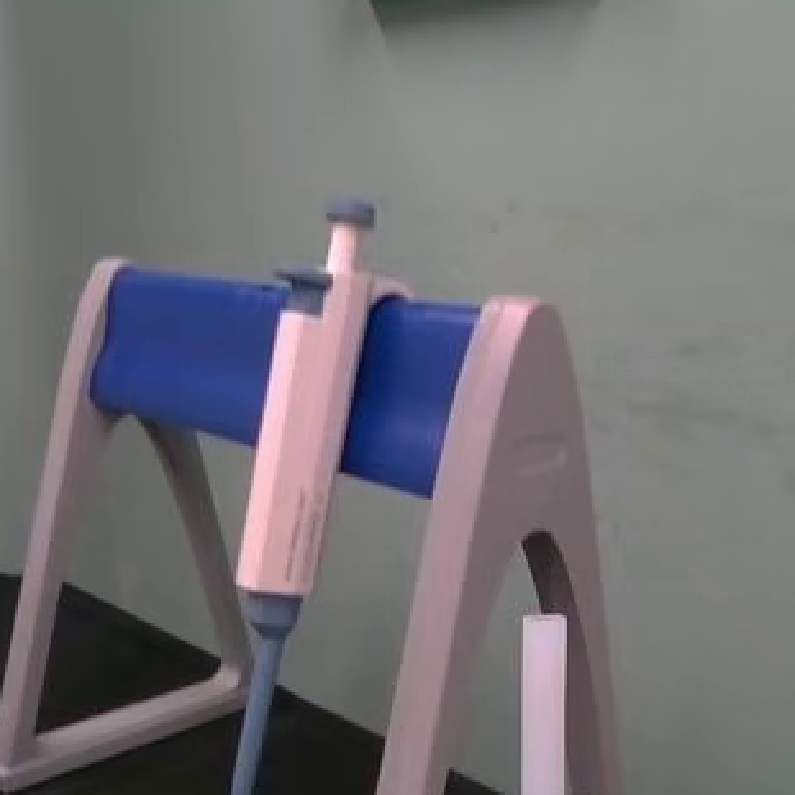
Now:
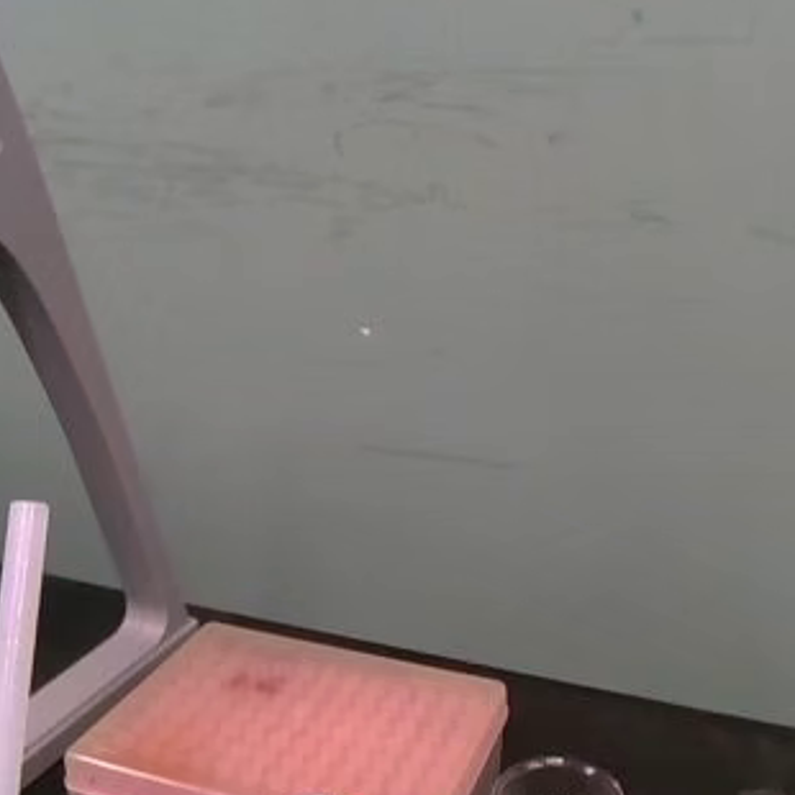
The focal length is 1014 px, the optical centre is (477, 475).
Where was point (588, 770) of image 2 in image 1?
out of view
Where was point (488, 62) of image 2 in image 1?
out of view
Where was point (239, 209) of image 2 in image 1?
[697, 449]
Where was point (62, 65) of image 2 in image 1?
hidden
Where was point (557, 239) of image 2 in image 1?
out of view
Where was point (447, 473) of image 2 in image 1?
out of view
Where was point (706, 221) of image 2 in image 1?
out of view
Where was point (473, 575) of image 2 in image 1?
out of view
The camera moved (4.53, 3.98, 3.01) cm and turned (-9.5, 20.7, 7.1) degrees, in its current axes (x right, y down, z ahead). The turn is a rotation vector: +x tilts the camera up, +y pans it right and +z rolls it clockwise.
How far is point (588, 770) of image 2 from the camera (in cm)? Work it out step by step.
Same point in image 1: out of view, so can't triangulate
Depth by eye ~ 30.5 cm
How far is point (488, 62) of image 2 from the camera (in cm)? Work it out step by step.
Same point in image 1: out of view, so can't triangulate
Depth by eye ~ 61.0 cm
